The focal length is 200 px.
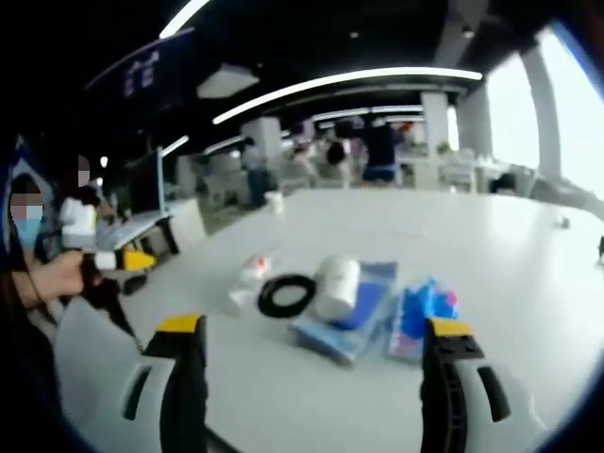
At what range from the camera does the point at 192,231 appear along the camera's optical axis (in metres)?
1.86

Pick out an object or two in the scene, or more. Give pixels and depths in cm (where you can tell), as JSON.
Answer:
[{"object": "flat blue pack", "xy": [355, 321], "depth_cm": 26.7}, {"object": "black cable ring", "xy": [285, 294]}, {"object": "glossy blue packet", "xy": [422, 316]}, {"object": "white cylindrical roll", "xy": [337, 289], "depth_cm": 26.1}, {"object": "clear bag", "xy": [247, 278]}]

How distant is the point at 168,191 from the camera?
4530 mm

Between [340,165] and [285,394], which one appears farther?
[340,165]

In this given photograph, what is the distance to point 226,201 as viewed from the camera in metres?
3.85

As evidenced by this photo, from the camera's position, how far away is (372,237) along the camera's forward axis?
1.757 ft

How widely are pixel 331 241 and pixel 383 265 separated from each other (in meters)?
0.21

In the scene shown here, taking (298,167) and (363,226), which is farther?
(298,167)

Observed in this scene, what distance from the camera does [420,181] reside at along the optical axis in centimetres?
271.9

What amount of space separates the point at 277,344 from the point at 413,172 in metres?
3.17

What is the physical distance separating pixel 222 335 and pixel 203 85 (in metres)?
3.48

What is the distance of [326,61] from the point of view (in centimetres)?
267.1

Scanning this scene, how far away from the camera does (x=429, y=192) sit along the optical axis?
0.88 m

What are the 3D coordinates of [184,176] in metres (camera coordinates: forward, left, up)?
(4.813, 3.644, 1.569)

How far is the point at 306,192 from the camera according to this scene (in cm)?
122.9

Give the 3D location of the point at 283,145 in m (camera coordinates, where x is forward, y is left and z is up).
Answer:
(6.103, 0.884, 2.760)

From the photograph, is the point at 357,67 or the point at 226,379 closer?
the point at 226,379

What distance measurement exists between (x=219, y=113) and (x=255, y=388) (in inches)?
223.89
